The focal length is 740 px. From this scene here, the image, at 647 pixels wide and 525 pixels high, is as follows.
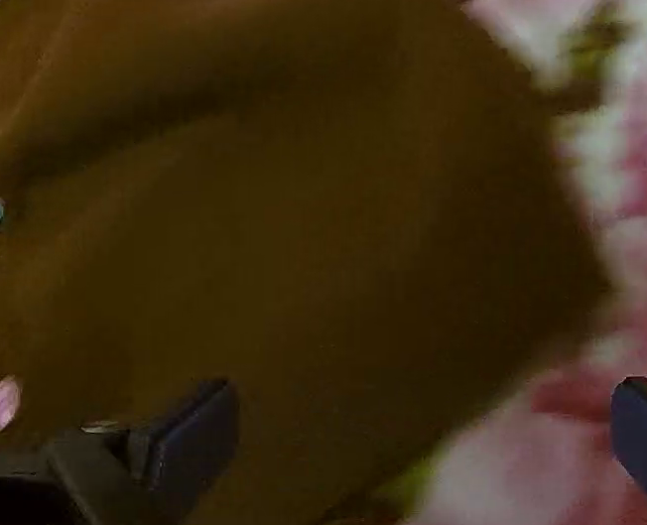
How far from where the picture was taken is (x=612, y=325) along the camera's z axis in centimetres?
19.4

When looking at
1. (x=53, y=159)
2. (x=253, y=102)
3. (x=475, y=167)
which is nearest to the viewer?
(x=475, y=167)

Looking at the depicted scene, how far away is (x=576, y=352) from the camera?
197 mm

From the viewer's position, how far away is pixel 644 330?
18.8cm

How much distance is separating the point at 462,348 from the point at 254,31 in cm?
13.8

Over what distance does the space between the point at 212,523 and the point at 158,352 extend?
2.47 inches

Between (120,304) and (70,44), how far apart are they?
0.134 m

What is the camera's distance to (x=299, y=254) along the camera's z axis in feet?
0.790

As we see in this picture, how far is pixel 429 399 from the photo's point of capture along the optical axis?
212 millimetres

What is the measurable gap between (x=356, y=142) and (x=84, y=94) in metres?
0.138

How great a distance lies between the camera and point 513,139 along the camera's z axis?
0.729ft

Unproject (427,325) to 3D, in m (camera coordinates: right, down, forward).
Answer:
(0.030, 0.019, 0.215)

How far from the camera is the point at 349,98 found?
0.240 meters

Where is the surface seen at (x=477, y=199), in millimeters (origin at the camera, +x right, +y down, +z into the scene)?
(46, -19, 218)

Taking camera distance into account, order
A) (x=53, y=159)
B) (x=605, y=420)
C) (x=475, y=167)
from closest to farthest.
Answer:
(x=605, y=420)
(x=475, y=167)
(x=53, y=159)

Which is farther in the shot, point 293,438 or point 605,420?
point 293,438

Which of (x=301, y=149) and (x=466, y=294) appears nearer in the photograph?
(x=466, y=294)

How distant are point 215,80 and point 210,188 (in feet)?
0.134

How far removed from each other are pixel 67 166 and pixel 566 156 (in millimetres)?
217

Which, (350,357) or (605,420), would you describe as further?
(350,357)

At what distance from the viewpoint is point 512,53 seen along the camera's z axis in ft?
0.788

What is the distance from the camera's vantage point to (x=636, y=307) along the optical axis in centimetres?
19.2

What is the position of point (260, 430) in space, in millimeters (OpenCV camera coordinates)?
(-21, 53, 228)
